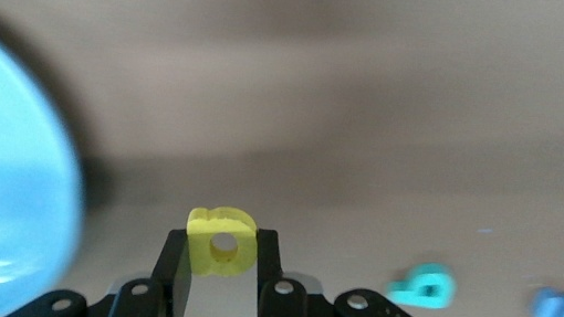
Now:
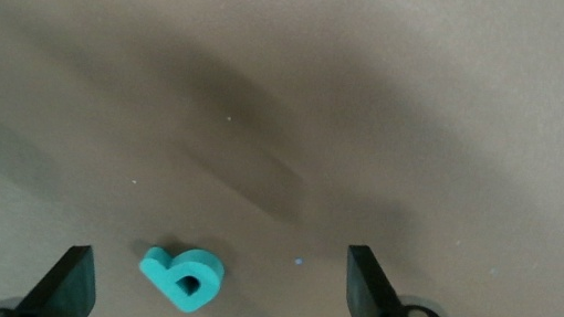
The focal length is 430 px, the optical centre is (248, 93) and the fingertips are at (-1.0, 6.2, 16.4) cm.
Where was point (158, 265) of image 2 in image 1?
[397, 292]
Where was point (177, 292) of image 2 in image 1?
[423, 300]
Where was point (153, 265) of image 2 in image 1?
[394, 294]
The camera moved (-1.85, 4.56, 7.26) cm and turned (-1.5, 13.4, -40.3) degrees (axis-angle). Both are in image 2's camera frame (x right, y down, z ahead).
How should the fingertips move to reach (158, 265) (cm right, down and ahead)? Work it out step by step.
Same point in image 1: (397, 292)
Lens distortion: small, but the point shifts too little to triangulate reliably
Depth by eye ≈ 17.6 cm
Right of the camera = (x − centre x) × depth / focal length = (158 − 248) × 17.6 / 430 = -3.7 cm
Down from the camera = (y − centre y) × depth / focal length = (265 − 93) × 17.6 / 430 = 7.0 cm
From the fingertips = (right, down, depth) − fingertips = (-3.7, 7.0, 17.6) − (-1.0, 6.2, 16.4) = (-2.7, 0.8, 1.2) cm
Between the fingers? maybe
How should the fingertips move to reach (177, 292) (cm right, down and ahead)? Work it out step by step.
Same point in image 1: (423, 300)
Lens distortion: small, but the point shifts too little to triangulate reliably
Depth by eye ≈ 18.0 cm
Right of the camera = (x − centre x) × depth / focal length = (177 − 248) × 18.0 / 430 = -3.0 cm
Down from the camera = (y − centre y) × depth / focal length = (292 − 93) × 18.0 / 430 = 8.3 cm
From the fingertips = (right, down, depth) − fingertips = (-3.0, 8.3, 18.0) − (-1.0, 6.2, 16.4) = (-2.0, 2.1, 1.6) cm
Between the fingers? no
